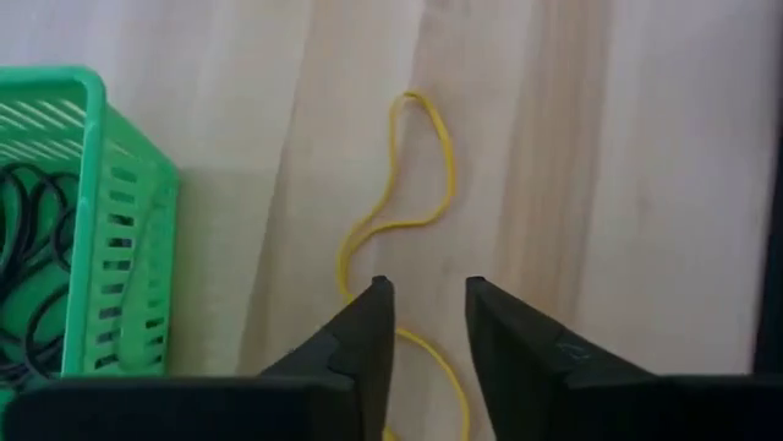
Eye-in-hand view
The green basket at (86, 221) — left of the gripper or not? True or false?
true

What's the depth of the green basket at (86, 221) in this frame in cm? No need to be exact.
11

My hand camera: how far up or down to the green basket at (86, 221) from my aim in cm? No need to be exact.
up 2

